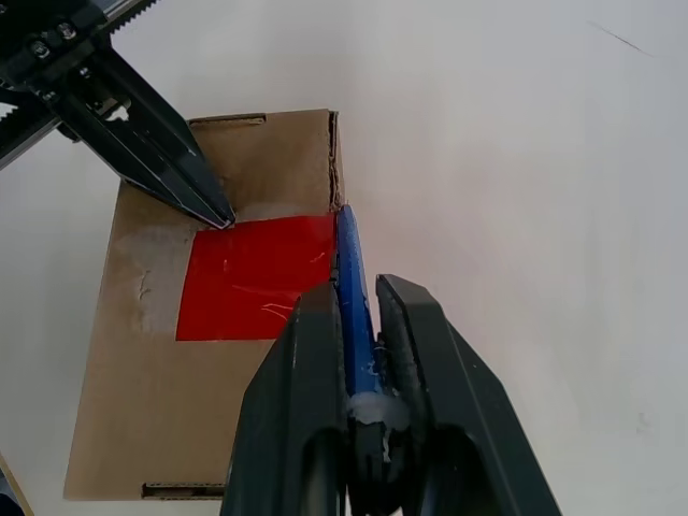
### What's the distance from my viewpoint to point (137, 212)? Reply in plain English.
I'd estimate 15.4 cm.

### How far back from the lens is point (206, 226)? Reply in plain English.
15.0 cm, roughly.

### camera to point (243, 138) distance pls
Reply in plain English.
It's about 16.5 cm away.

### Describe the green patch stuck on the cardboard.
The patch is red, not green.

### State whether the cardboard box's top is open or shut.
Shut.

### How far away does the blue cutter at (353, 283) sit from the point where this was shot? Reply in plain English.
The blue cutter at (353, 283) sits about 9.1 cm away.

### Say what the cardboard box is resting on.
The cardboard box is resting on a white surface.

